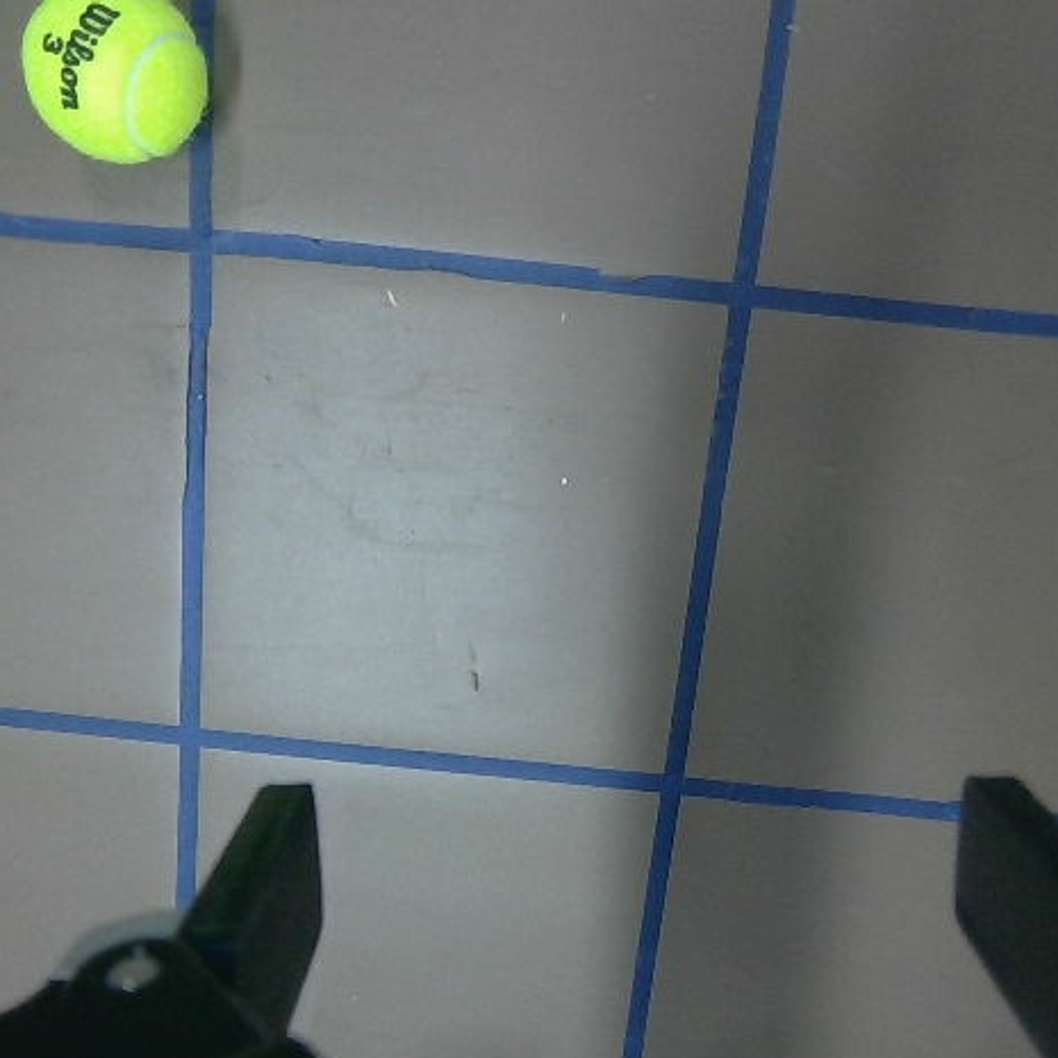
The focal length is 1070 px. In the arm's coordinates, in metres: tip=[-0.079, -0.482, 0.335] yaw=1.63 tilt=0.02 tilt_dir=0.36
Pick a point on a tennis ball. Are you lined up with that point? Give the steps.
Tennis ball: at (114, 69)
Going straight down, the gripper lands at: (597, 464)
Gap right in the image ≈ -0.175 m
Gap up in the image ≈ 0.158 m
Image right, in the arm's axes = (cos(yaw), sin(yaw)) = (cos(1.63), sin(1.63)) = (-0.059, 0.998)
Image up, in the arm's axes = (-sin(yaw), cos(yaw)) = (-0.998, -0.059)
Move = gap right * image right + gap up * image up = -0.175 * (-0.059, 0.998) + 0.158 * (-0.998, -0.059) = (-0.147, -0.184) m
Target = tip + move = (-0.079, -0.482) + (-0.147, -0.184) = (-0.226, -0.666) m
Length of the move = sqrt((-0.147)^2 + (-0.184)^2) = 0.236 m
Lined up (within 0.02 m)? 0.236 >= 0.02, so no
